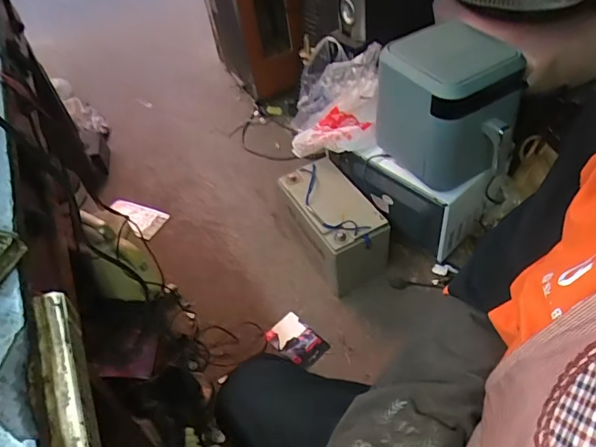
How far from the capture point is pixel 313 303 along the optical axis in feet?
4.479

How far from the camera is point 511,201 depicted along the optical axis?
130.8 centimetres

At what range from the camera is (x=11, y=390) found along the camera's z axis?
15.32 inches

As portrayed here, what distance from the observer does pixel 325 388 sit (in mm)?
631

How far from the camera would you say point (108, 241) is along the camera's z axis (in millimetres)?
1266

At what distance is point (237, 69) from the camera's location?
2299mm

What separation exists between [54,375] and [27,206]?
0.317 metres

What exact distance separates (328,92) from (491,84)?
68.2 cm

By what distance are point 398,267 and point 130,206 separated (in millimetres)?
957

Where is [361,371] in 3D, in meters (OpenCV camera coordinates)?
(0.172, 0.402, 1.287)

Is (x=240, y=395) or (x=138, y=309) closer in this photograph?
(x=240, y=395)

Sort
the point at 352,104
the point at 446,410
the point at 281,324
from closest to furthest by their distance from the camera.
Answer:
the point at 446,410 < the point at 281,324 < the point at 352,104

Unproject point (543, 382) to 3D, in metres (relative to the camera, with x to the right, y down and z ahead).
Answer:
(0.126, 0.082, 0.236)

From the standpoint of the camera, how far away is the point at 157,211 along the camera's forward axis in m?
1.706

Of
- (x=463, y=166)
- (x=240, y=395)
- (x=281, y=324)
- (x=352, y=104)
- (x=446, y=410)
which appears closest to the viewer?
(x=446, y=410)

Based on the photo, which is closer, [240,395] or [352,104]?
[240,395]

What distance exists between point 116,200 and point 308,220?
840 millimetres

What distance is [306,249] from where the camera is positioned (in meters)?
1.493

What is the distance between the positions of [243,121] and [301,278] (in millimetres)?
937

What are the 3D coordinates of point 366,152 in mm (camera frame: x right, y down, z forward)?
(202, -210, 1400)

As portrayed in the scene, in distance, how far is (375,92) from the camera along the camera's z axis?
1.628 meters

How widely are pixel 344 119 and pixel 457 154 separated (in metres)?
0.448

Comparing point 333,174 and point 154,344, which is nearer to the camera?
point 154,344
